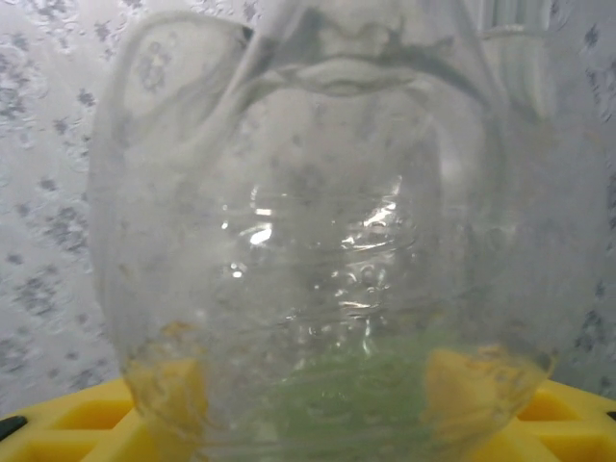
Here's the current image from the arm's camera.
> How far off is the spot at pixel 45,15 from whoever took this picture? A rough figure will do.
~0.28 m
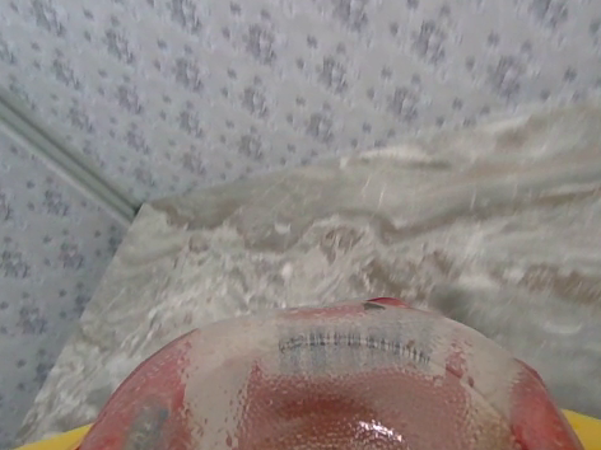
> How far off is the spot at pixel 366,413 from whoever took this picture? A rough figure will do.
~0.07 m
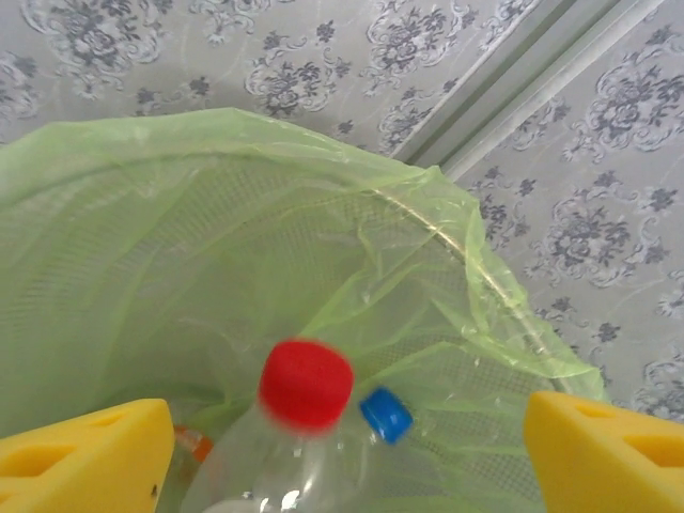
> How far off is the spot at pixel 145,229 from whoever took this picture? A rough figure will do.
~0.15 m
